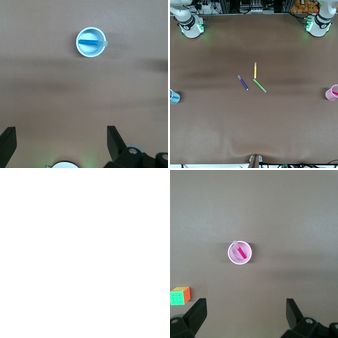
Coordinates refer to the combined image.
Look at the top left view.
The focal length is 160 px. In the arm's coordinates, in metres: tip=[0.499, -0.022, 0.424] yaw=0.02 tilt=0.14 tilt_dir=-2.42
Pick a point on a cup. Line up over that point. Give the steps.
Cup: pixel (91, 50)
Spot straight below the gripper: (79, 65)
Gap right in the image ~ 0.041 m
Gap up in the image ~ 0.057 m
Image right, in the arm's axes = (cos(yaw), sin(yaw)) = (cos(0.02), sin(0.02)) = (1.000, 0.020)
Image up, in the arm's axes = (-sin(yaw), cos(yaw)) = (-0.020, 1.000)
Move = gap right * image right + gap up * image up = 0.041 * (1.000, 0.020) + 0.057 * (-0.020, 1.000) = (0.040, 0.058) m
New position = tip + move = (0.499, -0.022) + (0.040, 0.058) = (0.539, 0.036) m
Distance to move = sqrt(0.040**2 + 0.058**2) = 0.070 m
Already lined up (within 0.02 m)? 0.070 >= 0.02, so no
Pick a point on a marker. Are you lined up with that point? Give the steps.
Marker: pixel (89, 42)
Spot straight below the gripper: (79, 65)
Gap right in the image ~ 0.034 m
Gap up in the image ~ 0.086 m
Image right, in the arm's axes = (cos(yaw), sin(yaw)) = (cos(0.02), sin(0.02)) = (1.000, 0.020)
Image up, in the arm's axes = (-sin(yaw), cos(yaw)) = (-0.020, 1.000)
Move = gap right * image right + gap up * image up = 0.034 * (1.000, 0.020) + 0.086 * (-0.020, 1.000) = (0.032, 0.087) m
New position = tip + move = (0.499, -0.022) + (0.032, 0.087) = (0.531, 0.065) m
Distance to move = sqrt(0.032**2 + 0.087**2) = 0.093 m
Lined up (within 0.02 m)? 0.093 >= 0.02, so no
